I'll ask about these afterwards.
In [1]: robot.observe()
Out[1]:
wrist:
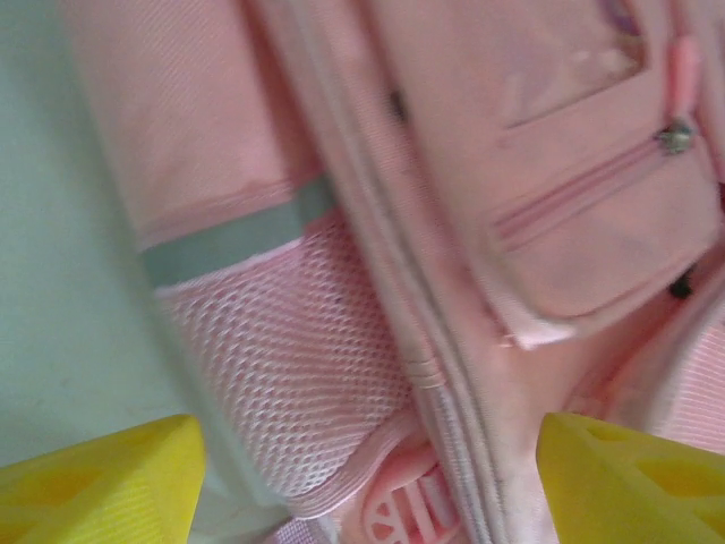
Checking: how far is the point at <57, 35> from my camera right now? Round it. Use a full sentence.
The picture puts the point at <57, 35> at a depth of 5 in.
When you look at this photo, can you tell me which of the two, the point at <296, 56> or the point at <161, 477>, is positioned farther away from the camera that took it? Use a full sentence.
Between the point at <296, 56> and the point at <161, 477>, the one lying at greater depth is the point at <296, 56>.
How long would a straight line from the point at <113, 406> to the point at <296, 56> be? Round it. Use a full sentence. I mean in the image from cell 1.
The real-world distance between the point at <113, 406> and the point at <296, 56> is approximately 5 in.
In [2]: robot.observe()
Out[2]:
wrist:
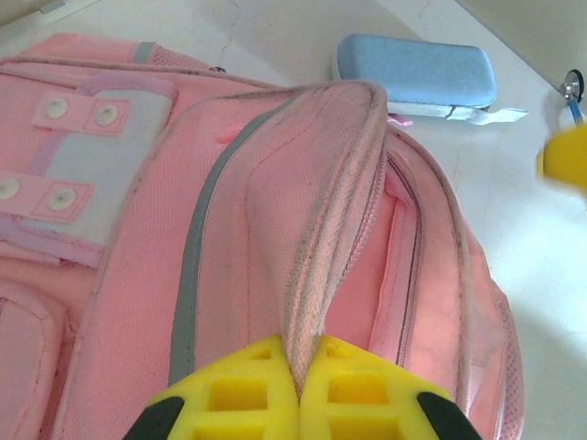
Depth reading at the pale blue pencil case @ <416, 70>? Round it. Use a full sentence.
The distance between the lens and the pale blue pencil case @ <416, 70> is 14 in.
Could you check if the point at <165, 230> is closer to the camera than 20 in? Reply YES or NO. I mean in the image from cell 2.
YES.
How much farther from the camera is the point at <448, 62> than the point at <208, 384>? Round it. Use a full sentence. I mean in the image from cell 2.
The point at <448, 62> is farther from the camera than the point at <208, 384> by 12 in.
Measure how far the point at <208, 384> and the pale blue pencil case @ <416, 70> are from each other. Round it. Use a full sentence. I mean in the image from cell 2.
The 3D distance between the point at <208, 384> and the pale blue pencil case @ <416, 70> comes to 15 in.
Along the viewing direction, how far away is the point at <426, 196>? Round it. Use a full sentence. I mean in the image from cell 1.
The camera's distance to the point at <426, 196> comes out to 5 in.
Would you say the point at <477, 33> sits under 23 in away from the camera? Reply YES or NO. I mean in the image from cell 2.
YES.
